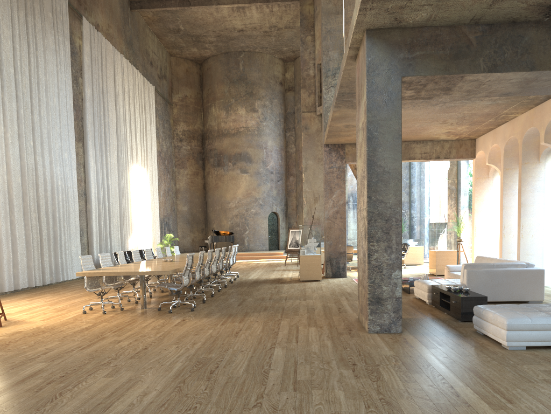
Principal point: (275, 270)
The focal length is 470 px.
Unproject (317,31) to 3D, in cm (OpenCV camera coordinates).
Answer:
(174, -1000, 1978)

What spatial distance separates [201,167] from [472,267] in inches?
891

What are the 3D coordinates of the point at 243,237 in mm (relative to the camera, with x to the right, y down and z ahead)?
(-1854, -1912, 27387)

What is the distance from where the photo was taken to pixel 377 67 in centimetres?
595

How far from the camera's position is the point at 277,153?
91.4 ft

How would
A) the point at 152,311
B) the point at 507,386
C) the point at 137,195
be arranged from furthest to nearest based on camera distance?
the point at 137,195 → the point at 152,311 → the point at 507,386

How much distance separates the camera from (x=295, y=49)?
26445 millimetres

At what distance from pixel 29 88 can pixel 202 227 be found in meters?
16.5

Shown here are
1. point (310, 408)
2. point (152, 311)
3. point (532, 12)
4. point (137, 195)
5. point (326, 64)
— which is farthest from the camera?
point (137, 195)

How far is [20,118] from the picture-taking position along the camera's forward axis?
39.5 ft

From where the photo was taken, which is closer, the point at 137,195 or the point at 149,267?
the point at 149,267

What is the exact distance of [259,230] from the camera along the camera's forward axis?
27.5 m

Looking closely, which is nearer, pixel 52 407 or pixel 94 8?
pixel 52 407

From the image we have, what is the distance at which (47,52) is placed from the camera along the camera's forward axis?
1348 cm

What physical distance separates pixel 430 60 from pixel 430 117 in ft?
16.6

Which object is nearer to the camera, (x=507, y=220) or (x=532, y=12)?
(x=532, y=12)

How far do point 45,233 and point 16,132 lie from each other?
273cm

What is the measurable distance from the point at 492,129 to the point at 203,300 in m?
8.48

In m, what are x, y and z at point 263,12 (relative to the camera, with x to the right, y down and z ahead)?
(-0.56, -11.98, 21.92)

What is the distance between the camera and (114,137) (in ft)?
59.6

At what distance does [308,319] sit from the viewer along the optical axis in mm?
7328

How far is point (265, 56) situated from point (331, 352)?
2537cm

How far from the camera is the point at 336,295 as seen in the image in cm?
1008
